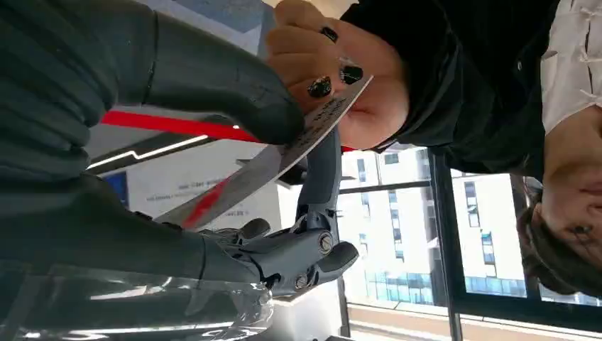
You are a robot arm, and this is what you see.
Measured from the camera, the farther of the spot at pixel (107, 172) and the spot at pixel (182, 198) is the spot at pixel (107, 172).
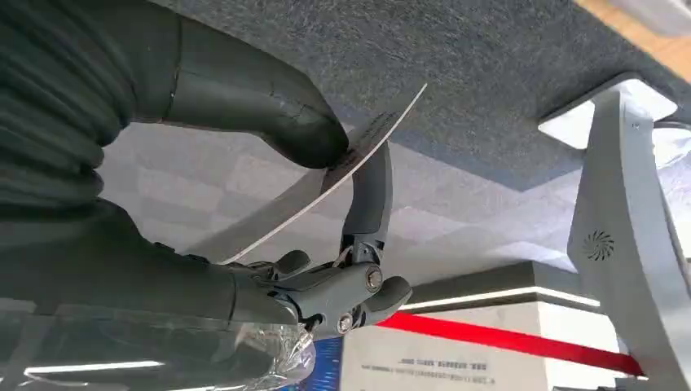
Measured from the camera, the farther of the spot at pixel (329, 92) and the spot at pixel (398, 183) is the spot at pixel (398, 183).
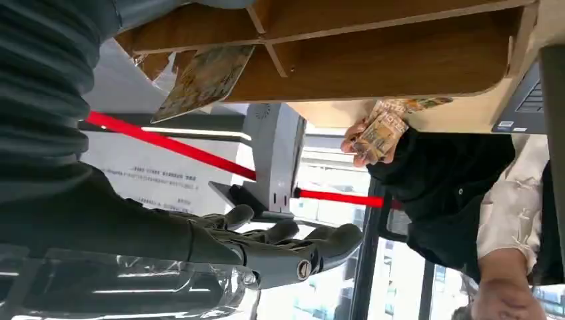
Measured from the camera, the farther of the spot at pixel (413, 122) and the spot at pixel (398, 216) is the spot at pixel (398, 216).
